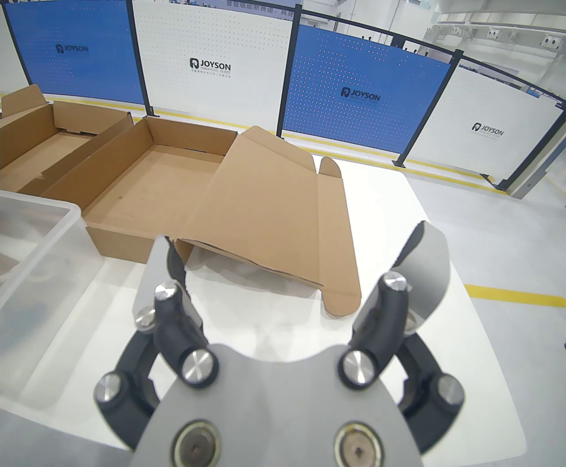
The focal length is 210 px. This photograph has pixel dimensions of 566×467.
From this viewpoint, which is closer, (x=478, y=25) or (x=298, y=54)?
(x=298, y=54)

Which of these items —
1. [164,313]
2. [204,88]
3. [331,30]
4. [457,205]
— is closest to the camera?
[164,313]

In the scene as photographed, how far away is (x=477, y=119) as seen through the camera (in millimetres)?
2007

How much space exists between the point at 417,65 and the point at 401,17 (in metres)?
1.10

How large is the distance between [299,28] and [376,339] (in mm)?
2409

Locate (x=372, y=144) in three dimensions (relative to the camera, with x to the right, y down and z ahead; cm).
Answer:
(102.6, -92.2, 240.1)

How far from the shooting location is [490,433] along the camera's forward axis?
0.21m

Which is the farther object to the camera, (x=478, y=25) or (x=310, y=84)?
(x=478, y=25)

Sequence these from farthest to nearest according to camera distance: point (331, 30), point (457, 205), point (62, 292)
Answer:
point (457, 205) → point (331, 30) → point (62, 292)

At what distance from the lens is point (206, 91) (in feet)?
7.08

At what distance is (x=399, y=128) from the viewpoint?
7.284ft

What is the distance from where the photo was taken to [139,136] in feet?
1.47

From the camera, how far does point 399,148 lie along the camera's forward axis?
2.38 m

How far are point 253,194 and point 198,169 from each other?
0.603 feet

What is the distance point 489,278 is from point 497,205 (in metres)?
1.24

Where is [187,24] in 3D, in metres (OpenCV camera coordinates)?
(-0.855, -1.797, 1.761)

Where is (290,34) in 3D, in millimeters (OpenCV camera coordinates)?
(66, -1670, 1773)

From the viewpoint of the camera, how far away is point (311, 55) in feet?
6.12

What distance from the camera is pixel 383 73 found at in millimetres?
1893

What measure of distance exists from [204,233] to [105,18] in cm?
285.5

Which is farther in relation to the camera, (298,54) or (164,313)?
(298,54)

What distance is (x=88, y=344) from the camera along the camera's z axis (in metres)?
0.22

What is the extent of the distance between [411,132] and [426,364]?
9.011ft
